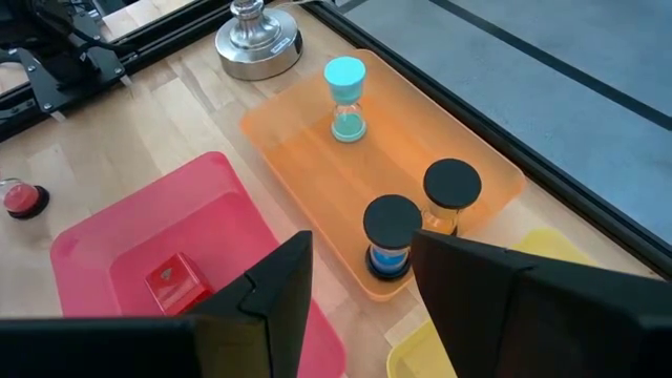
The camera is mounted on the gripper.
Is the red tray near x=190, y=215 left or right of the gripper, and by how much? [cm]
Left by 18.4 cm

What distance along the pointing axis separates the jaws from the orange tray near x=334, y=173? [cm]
30.0 cm

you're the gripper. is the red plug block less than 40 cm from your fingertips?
Yep

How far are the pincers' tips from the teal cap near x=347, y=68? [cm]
29.5 cm

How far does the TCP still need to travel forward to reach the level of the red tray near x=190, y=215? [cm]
27.0 cm

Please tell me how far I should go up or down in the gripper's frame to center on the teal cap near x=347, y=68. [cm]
Up by 4.9 cm

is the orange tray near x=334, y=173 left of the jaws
Yep

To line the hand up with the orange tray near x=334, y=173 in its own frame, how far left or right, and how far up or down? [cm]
Left by 1.3 cm; down by 7.2 cm

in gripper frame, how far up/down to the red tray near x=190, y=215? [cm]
Down by 11.5 cm

